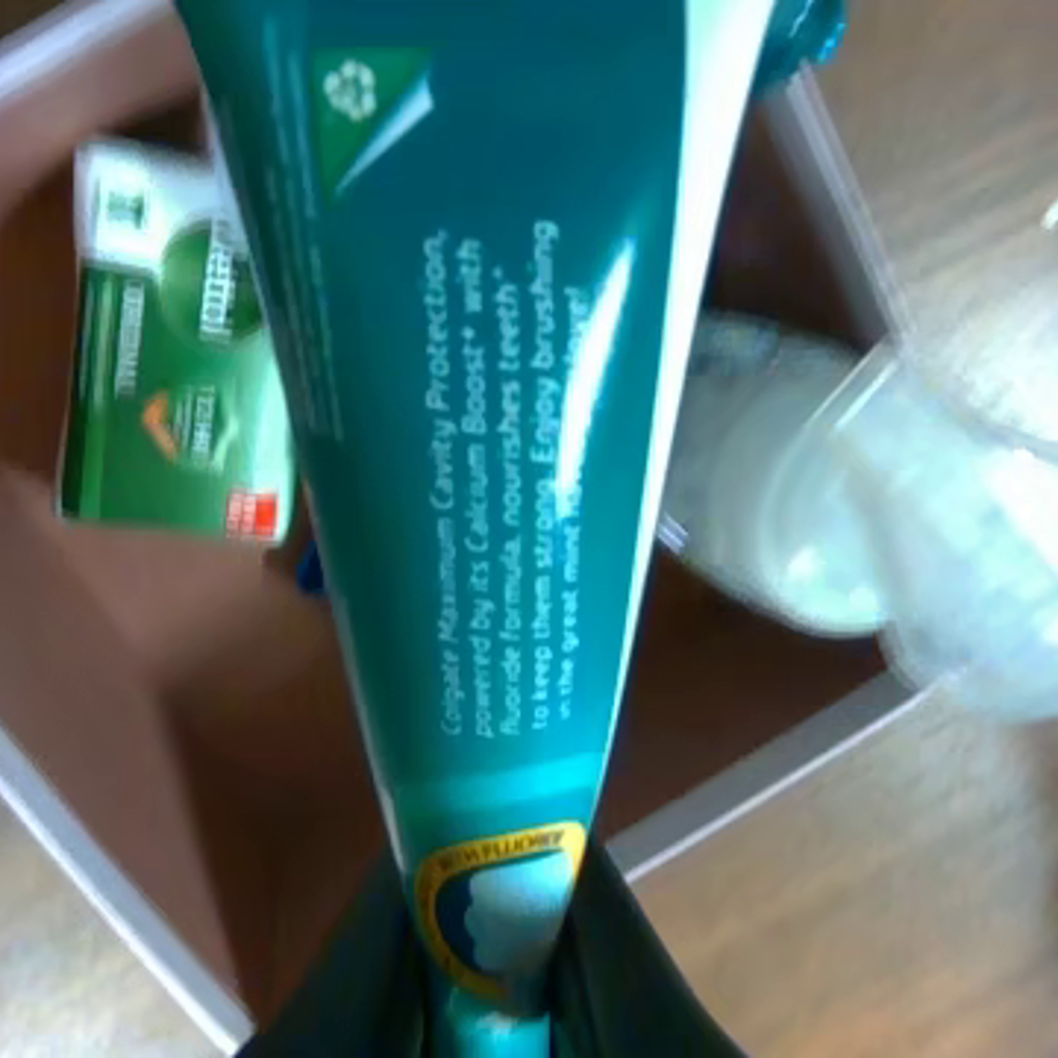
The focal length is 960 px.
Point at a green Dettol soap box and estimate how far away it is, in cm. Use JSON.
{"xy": [180, 445], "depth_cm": 22.6}
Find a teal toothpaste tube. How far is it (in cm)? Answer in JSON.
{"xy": [480, 145], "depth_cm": 5.1}
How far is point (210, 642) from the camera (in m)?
0.272
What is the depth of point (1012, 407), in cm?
29.3
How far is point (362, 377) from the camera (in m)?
0.055
